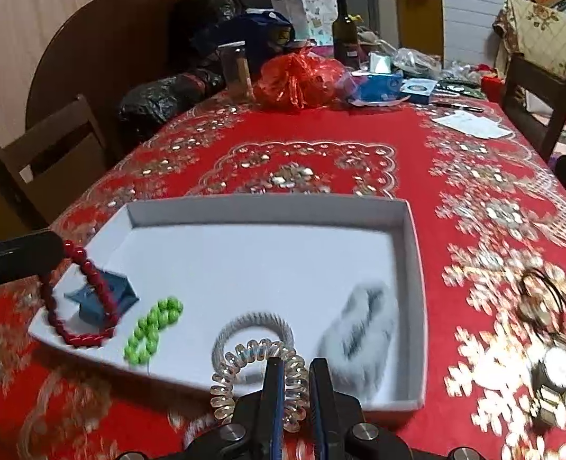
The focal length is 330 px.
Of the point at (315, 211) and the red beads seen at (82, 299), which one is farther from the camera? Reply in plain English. I think the point at (315, 211).
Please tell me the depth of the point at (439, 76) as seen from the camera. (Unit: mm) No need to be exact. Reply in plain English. It's about 898 mm away.
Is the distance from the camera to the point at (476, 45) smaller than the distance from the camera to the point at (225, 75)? nope
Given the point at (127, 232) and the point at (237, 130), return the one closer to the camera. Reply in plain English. Should be the point at (127, 232).
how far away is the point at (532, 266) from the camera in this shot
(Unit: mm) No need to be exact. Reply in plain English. 256 mm from the camera.
